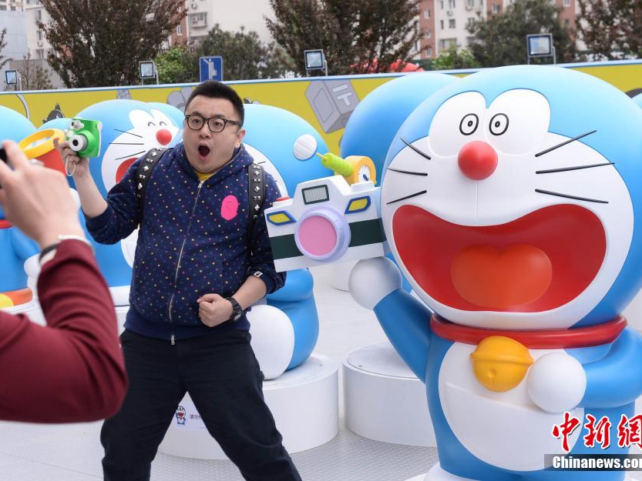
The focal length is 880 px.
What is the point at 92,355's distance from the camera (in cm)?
117

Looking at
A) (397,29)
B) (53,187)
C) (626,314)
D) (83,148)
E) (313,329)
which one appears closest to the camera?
(53,187)

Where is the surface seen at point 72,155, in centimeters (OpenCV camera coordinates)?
(-67, -23, 237)

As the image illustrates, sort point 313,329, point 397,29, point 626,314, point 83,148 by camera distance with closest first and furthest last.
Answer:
point 83,148, point 313,329, point 626,314, point 397,29

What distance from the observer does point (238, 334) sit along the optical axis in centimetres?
258

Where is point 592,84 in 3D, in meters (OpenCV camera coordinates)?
(0.81, -0.47, 2.62)

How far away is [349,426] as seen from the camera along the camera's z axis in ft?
13.2

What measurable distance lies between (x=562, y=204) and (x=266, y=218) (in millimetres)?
897

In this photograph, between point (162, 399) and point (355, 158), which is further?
point (355, 158)

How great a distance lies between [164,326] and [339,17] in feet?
58.9

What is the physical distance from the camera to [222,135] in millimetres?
2610

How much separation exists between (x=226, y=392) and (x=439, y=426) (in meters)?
0.71

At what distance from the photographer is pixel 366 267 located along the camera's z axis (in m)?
2.95

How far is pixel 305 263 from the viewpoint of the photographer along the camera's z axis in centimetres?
290

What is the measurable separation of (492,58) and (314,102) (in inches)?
1013

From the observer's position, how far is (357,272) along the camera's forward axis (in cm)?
296

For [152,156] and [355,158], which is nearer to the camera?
[152,156]

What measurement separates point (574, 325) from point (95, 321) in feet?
5.90

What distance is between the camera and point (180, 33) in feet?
214

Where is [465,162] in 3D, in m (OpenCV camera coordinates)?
(0.40, -0.22, 2.46)

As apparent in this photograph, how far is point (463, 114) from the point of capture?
260cm

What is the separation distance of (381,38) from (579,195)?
18.8 m

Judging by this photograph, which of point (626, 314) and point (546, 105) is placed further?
point (626, 314)
